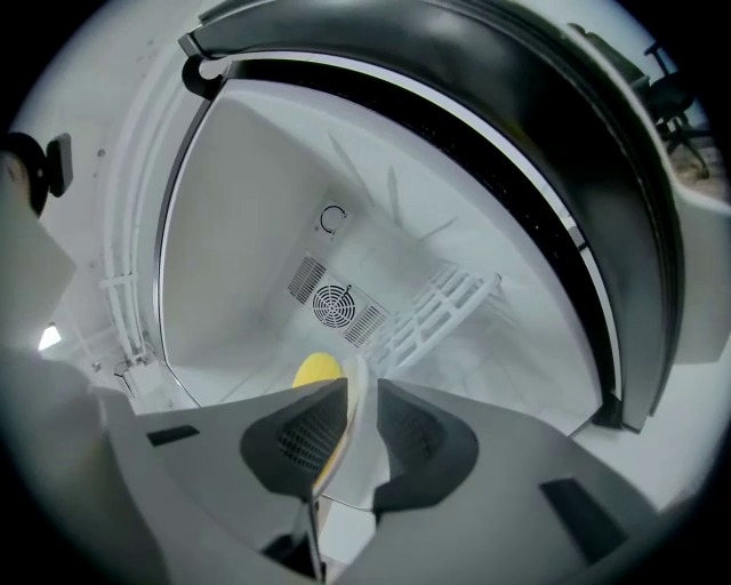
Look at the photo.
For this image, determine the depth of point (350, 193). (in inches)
9.3

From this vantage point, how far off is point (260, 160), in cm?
13.3

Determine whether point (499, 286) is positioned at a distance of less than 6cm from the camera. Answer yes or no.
No

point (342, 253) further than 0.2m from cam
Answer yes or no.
Yes

